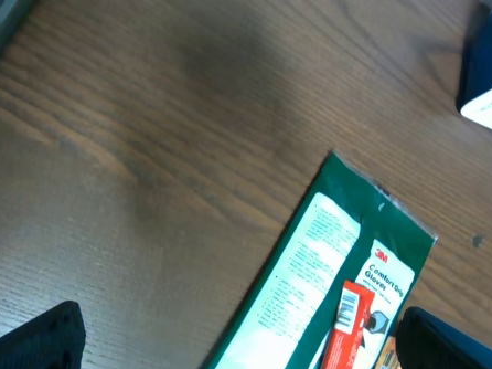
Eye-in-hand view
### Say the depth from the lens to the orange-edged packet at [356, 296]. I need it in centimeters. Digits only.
30.2

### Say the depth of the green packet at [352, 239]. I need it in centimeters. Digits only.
31.0

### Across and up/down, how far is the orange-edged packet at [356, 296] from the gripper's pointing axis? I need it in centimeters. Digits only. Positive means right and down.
[9.6, 13.4]

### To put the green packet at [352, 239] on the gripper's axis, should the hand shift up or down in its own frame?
down

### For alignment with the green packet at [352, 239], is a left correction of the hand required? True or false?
False

